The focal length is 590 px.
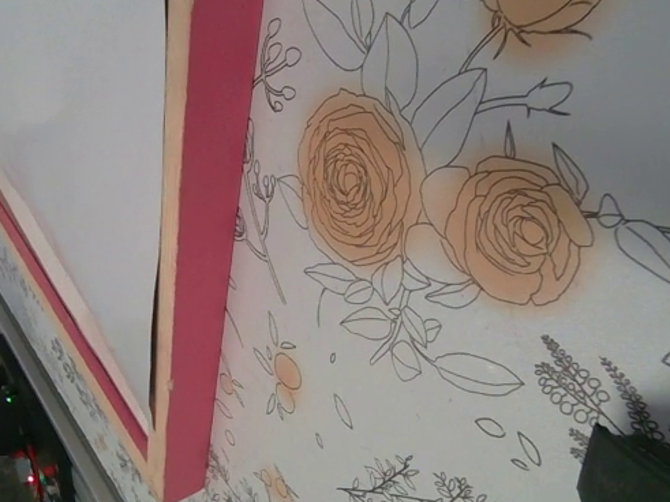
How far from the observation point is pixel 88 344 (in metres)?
0.295

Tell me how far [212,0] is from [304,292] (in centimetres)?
7.5

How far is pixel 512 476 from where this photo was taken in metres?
0.116

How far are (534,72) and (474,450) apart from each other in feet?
0.244

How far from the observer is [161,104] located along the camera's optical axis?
6.73 inches

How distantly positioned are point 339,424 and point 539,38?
0.106 metres

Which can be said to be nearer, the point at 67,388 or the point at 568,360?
the point at 568,360

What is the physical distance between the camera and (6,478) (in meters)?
0.084

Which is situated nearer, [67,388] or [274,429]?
[274,429]

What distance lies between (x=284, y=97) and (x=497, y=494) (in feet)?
0.333

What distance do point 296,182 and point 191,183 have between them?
3.1cm

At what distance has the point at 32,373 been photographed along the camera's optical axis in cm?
47.8

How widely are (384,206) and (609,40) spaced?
0.054m

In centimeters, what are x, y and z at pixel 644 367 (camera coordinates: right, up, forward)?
(4.8, -1.8, 9.2)

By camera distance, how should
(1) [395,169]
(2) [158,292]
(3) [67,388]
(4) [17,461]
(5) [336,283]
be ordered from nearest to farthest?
1. (1) [395,169]
2. (5) [336,283]
3. (2) [158,292]
4. (3) [67,388]
5. (4) [17,461]

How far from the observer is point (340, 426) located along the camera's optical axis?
157 mm

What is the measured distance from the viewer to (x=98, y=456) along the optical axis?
37.2 centimetres

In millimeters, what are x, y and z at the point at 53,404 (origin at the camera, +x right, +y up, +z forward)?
(-223, -122, 445)

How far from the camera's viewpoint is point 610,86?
0.288 ft

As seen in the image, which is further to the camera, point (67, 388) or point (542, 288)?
point (67, 388)

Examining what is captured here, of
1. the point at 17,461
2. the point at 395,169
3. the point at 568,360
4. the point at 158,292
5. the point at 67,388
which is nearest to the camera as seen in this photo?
the point at 568,360

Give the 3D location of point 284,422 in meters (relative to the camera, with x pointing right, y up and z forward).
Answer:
(-0.016, -0.053, 0.178)

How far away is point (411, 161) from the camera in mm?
119
